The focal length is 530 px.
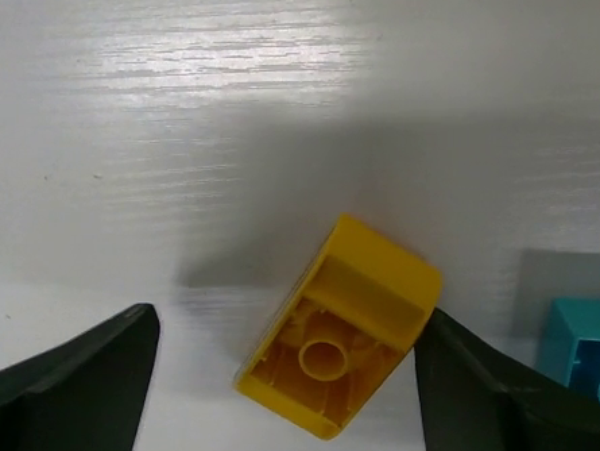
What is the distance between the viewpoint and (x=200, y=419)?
6.95 inches

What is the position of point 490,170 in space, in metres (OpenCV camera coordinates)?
(0.048, -0.014, 0.134)

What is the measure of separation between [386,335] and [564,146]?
63 mm

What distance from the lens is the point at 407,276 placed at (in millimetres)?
134

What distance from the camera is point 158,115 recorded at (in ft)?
0.470

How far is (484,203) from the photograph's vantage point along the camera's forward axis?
137 millimetres

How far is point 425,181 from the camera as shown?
13.8 centimetres

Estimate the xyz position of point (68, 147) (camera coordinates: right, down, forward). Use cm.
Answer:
(-6.6, -2.2, 15.1)

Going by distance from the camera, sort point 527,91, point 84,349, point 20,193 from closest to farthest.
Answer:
point 84,349 → point 527,91 → point 20,193

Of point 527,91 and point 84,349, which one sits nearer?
point 84,349

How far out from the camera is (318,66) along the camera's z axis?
133 millimetres

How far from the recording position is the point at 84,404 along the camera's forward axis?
10.1 cm

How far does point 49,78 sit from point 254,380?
0.098 metres

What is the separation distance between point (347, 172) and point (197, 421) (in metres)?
0.101

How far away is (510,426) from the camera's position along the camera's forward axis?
0.237ft

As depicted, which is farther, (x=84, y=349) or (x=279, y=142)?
(x=279, y=142)

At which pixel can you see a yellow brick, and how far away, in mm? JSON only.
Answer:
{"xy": [337, 330], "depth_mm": 132}

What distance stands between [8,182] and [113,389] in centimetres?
7.9
